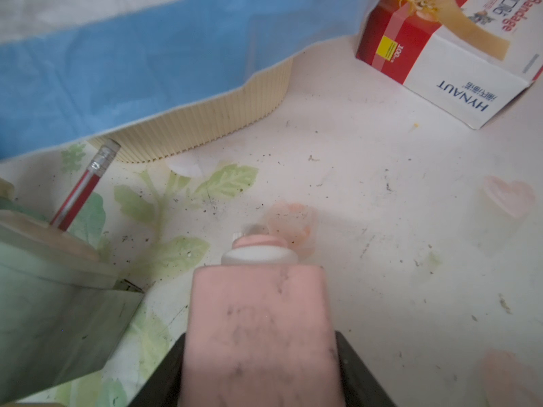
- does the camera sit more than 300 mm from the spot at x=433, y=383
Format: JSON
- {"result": false}
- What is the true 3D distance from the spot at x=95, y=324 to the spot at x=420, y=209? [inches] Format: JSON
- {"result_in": 8.7}
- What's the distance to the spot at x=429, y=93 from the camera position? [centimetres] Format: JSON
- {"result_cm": 21.6}
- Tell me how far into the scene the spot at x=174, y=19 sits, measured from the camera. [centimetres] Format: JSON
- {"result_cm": 6.4}
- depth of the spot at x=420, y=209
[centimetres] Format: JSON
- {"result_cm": 17.6}
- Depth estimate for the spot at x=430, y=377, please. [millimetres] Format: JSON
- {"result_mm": 136}
